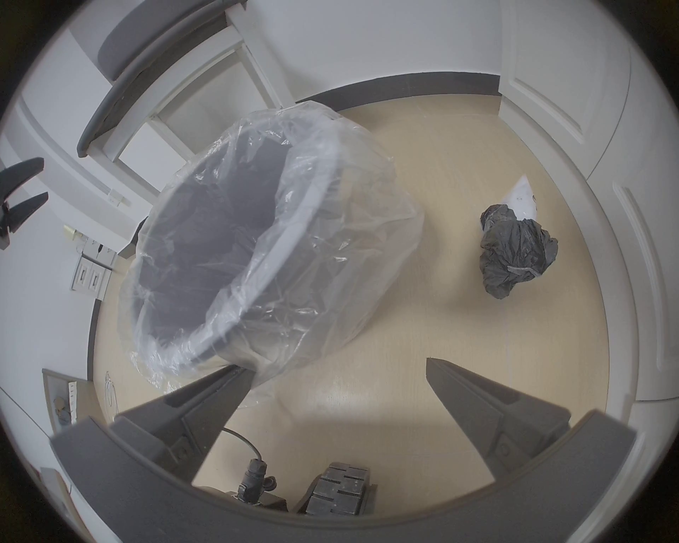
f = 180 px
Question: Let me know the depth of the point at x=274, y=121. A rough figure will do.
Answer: 0.12 m

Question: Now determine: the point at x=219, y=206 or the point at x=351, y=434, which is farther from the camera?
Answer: The point at x=351, y=434

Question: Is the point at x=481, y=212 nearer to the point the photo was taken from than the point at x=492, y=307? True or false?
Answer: False

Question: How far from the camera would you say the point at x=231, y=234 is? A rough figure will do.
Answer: 0.21 m

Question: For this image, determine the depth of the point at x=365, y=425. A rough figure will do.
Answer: 0.22 m

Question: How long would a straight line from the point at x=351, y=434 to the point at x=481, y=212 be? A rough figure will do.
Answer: 0.44 m

